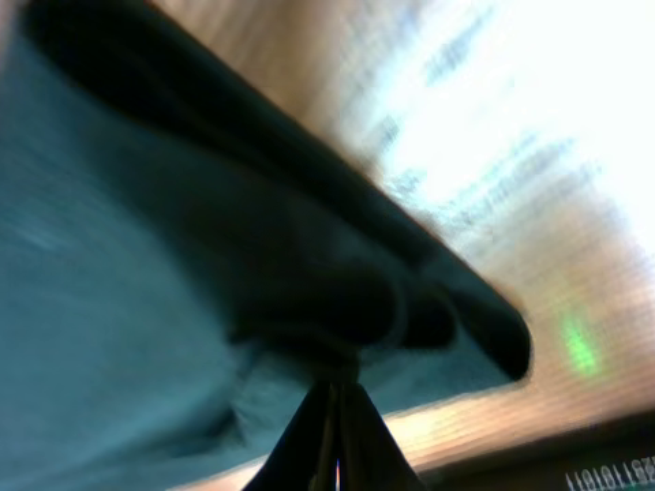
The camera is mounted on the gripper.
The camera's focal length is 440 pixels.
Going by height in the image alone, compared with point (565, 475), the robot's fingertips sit higher.
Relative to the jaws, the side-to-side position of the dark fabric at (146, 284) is 5.0 cm left.
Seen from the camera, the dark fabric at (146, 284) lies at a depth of 11.6 cm.
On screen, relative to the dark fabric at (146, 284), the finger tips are lower.
